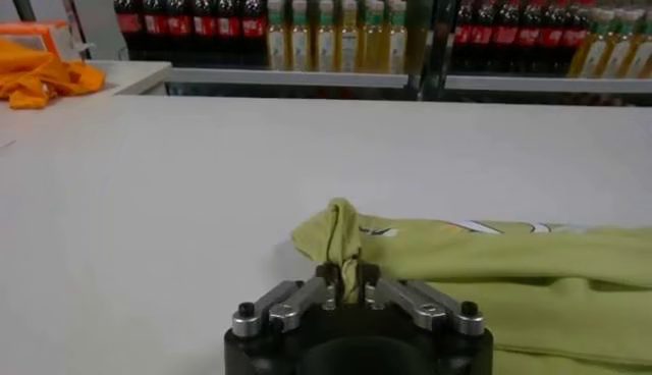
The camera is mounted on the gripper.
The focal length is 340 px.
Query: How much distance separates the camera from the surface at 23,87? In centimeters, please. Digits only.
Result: 49.5
